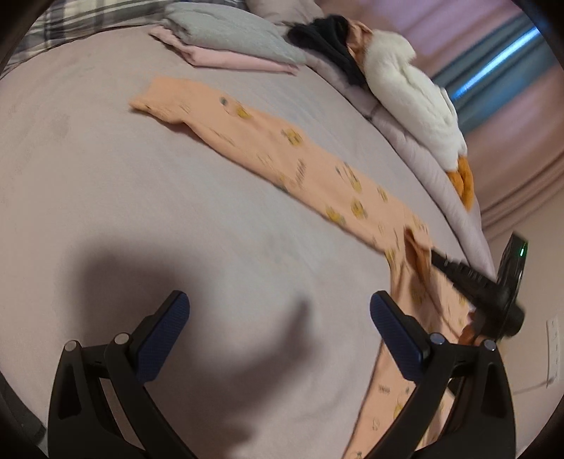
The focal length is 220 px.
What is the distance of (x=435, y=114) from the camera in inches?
14.78

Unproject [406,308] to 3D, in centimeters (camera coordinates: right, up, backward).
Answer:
(14.5, -9.0, -21.3)

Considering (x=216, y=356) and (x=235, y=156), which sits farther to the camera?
(x=235, y=156)

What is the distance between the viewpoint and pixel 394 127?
1.507ft

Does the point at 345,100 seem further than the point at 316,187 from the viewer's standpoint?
Yes

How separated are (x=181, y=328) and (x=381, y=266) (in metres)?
0.208

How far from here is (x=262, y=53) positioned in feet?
0.849

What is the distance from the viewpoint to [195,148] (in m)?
0.156

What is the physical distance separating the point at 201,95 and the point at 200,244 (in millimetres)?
155

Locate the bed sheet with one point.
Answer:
(88,169)

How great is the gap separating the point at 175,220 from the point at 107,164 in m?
0.069

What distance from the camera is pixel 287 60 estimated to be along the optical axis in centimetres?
29.9

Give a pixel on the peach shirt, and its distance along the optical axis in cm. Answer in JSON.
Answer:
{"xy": [317, 176], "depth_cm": 21.7}

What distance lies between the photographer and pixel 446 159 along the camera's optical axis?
0.486 meters

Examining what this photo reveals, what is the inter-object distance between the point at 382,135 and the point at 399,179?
0.579 feet

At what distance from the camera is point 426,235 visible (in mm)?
337

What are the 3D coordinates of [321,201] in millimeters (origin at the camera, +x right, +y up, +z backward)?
(36, 28, -199)

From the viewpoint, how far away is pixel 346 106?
435mm

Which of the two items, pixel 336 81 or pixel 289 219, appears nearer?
pixel 289 219
